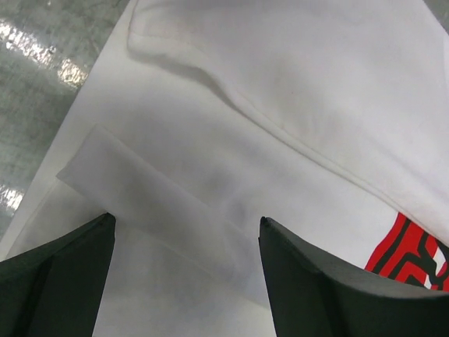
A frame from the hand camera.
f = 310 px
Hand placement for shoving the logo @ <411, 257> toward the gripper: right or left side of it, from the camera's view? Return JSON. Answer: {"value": "right"}
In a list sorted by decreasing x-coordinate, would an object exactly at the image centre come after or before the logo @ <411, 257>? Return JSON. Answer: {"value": "after"}
